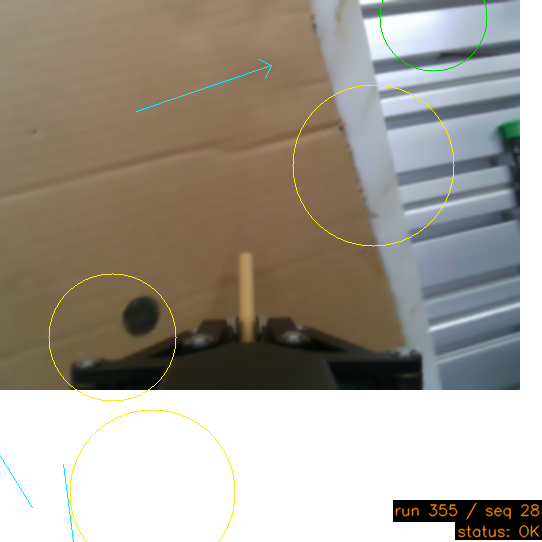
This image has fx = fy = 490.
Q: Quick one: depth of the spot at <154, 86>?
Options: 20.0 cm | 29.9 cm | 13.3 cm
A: 29.9 cm
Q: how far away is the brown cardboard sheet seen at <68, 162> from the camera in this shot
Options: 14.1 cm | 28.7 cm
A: 28.7 cm
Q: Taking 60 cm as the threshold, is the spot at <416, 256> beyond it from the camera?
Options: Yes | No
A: No
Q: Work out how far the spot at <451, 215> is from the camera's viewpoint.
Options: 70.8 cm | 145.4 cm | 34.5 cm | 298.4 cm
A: 34.5 cm
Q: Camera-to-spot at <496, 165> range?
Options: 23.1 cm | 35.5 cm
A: 35.5 cm
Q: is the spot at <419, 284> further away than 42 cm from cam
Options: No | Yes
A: No
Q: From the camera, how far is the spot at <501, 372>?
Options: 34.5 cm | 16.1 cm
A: 34.5 cm
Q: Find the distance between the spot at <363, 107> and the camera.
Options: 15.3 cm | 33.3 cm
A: 33.3 cm
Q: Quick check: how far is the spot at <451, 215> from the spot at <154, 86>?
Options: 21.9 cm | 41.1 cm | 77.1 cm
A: 21.9 cm
